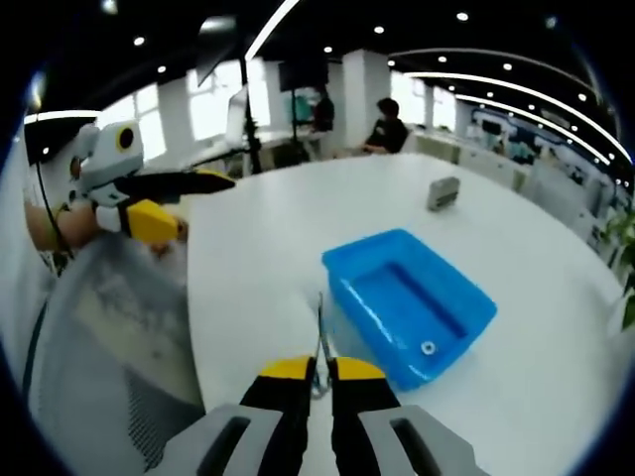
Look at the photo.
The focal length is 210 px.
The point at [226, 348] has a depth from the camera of 19.4 centimetres.
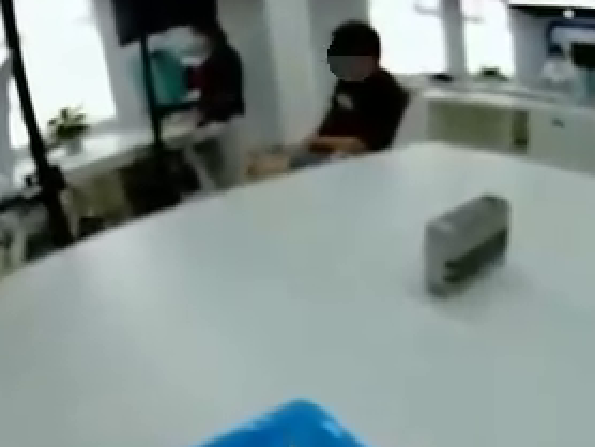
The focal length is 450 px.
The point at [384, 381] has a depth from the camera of 29.0 centimetres.
